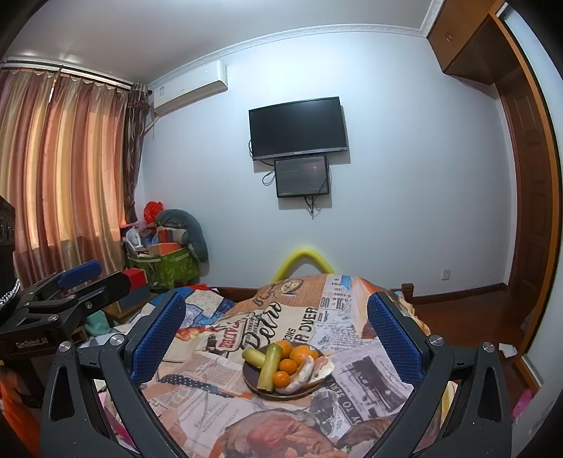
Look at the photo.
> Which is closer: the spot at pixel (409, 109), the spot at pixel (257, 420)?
spot at pixel (257, 420)
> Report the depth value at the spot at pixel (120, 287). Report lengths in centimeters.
12
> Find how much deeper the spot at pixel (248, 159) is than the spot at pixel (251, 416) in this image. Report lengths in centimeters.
143
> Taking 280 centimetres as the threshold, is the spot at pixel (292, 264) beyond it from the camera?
no
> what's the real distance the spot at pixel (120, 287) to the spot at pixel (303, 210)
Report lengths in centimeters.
161
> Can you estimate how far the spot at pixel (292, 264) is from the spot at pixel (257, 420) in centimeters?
147
